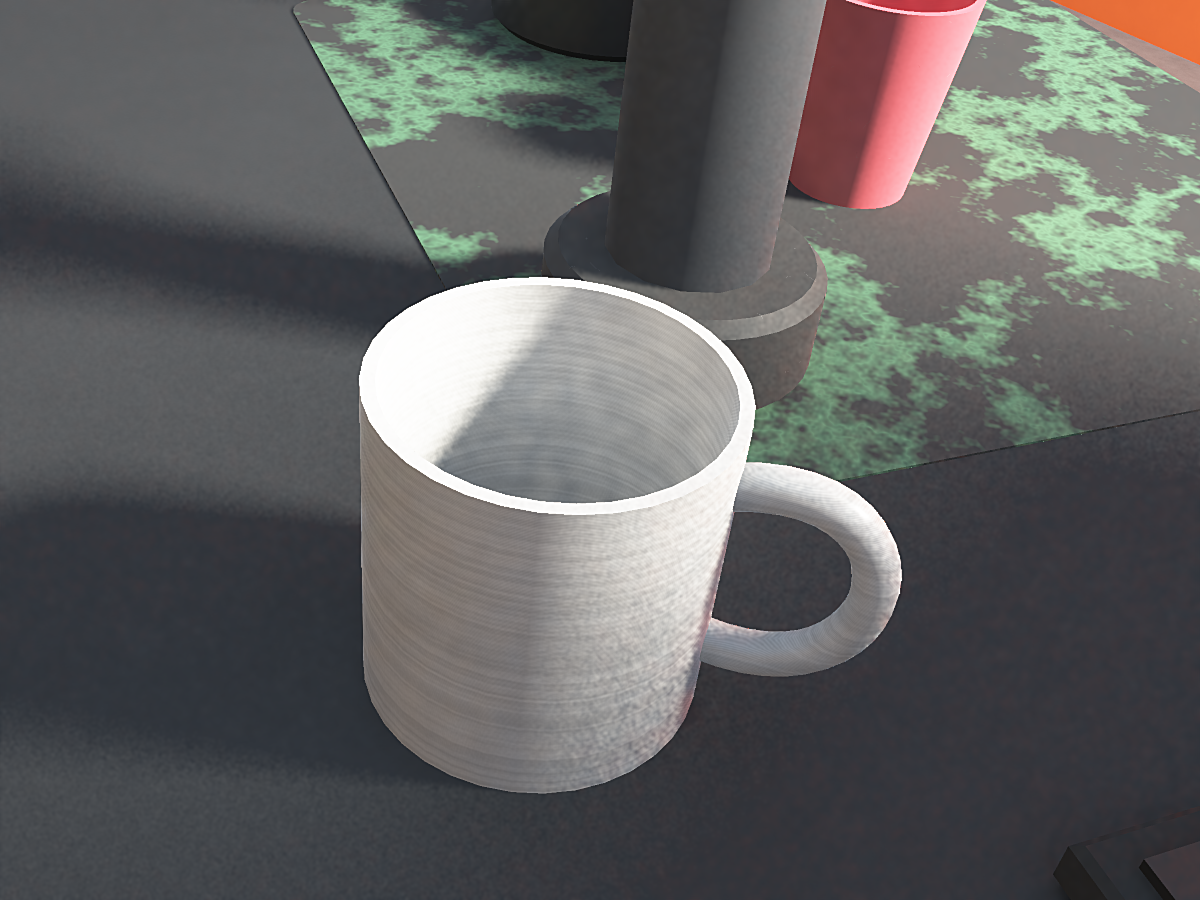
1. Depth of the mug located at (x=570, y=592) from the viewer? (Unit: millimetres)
243
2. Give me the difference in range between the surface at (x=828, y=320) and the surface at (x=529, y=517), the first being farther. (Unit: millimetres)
206
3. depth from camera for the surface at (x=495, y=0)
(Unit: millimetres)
599
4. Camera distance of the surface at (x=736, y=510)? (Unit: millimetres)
264
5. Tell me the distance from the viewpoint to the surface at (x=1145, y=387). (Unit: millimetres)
426
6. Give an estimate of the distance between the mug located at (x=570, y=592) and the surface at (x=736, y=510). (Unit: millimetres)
42
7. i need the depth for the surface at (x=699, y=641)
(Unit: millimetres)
282
